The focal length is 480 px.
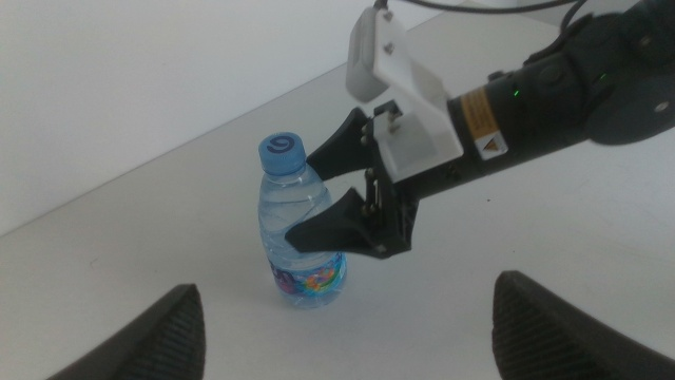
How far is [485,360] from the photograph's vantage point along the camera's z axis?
1.206ft

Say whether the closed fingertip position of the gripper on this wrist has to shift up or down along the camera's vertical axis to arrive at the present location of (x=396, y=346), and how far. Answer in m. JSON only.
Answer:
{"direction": "down", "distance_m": 0.096}

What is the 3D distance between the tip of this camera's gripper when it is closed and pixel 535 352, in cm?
4.2

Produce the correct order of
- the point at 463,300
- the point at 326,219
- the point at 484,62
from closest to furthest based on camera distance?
the point at 326,219
the point at 463,300
the point at 484,62

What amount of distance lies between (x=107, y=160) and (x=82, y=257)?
133mm

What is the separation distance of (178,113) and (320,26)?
0.231 m

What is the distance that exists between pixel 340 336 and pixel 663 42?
0.299 metres

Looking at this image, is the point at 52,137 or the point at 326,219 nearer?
the point at 326,219

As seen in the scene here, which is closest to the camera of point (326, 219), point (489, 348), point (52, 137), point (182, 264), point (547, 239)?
point (326, 219)

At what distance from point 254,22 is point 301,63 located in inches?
3.88

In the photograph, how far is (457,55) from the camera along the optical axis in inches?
27.94

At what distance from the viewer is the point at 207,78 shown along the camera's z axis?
60.9 cm

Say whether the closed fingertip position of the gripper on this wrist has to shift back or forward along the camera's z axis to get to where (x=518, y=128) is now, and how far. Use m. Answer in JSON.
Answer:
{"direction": "forward", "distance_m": 0.161}

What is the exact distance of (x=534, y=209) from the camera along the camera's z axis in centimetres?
47.3

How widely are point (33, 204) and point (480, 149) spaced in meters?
0.516

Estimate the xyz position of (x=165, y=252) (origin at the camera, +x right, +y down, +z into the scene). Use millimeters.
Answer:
(-178, 66, 495)

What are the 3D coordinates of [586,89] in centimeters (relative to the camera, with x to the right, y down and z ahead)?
(13.5, -5.4, 26.1)

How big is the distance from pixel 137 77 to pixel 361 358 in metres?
0.402

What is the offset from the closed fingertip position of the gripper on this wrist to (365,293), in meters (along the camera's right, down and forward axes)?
(0.021, 0.062, 0.306)

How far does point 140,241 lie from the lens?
1.678 ft

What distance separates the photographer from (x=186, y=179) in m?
0.579

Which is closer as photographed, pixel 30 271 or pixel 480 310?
pixel 480 310

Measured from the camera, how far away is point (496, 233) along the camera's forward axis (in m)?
0.456

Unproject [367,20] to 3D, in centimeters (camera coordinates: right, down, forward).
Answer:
(1.7, -9.7, 27.6)

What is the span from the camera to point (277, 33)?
25.12 inches

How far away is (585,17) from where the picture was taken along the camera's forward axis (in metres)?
0.275
